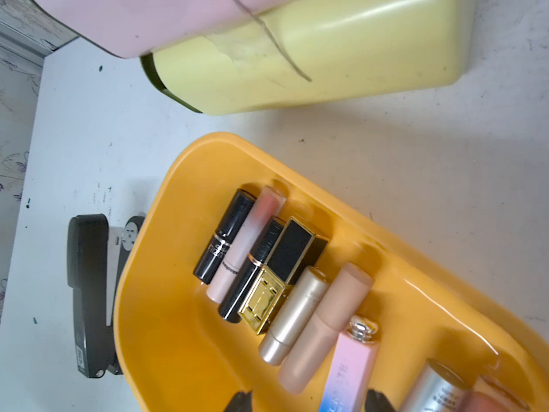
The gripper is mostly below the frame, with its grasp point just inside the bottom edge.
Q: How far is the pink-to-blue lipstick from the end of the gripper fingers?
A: 8.0 centimeters
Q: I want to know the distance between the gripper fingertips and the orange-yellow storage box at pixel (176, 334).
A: 17.6 centimeters
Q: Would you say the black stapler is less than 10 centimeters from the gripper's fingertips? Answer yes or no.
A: no
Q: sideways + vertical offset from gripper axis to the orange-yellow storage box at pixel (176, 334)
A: left 10.3 centimeters; down 8.1 centimeters
